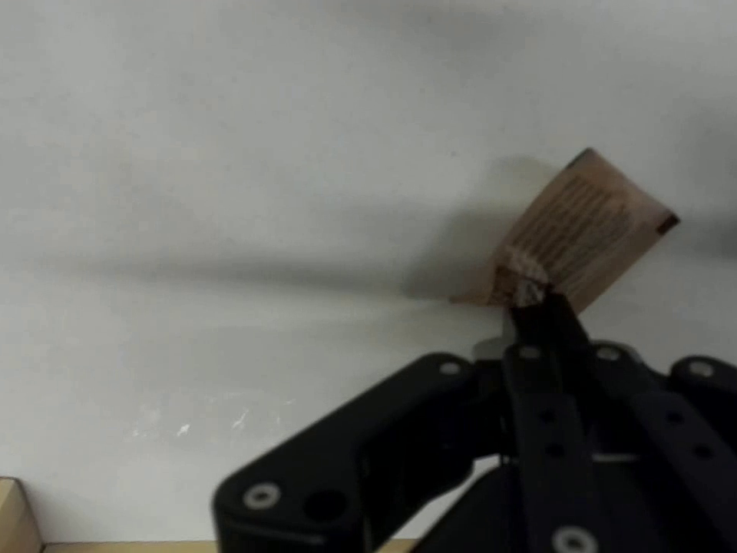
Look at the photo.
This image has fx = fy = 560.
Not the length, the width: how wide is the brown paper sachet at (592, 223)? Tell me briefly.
Probably around 4.8 cm.
